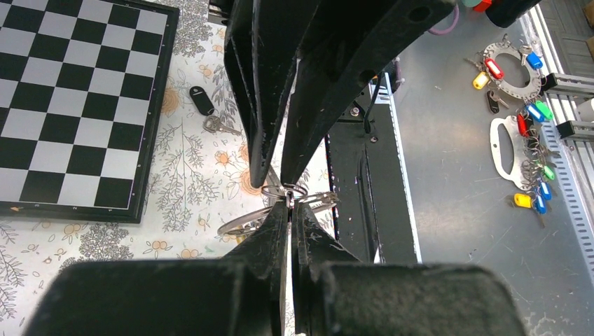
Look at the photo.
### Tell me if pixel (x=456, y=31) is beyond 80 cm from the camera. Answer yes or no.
no

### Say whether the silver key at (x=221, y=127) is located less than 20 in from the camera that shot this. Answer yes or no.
yes

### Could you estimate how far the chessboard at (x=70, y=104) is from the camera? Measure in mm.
361 mm

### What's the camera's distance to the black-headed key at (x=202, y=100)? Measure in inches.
16.8 in

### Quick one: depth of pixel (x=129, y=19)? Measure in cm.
41.6 cm

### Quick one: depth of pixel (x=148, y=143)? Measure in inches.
14.7 in

